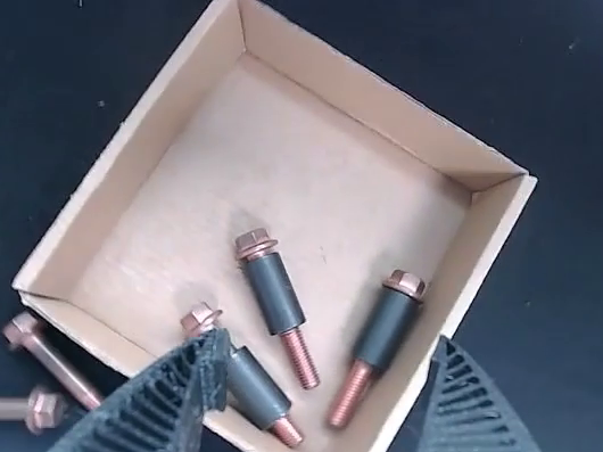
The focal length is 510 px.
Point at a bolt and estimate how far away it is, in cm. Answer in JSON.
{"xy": [23, 330], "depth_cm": 22.1}
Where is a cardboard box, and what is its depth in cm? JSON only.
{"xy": [261, 128], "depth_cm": 24.2}
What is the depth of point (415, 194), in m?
0.24
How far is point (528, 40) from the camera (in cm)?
25.2
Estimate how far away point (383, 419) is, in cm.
20.4
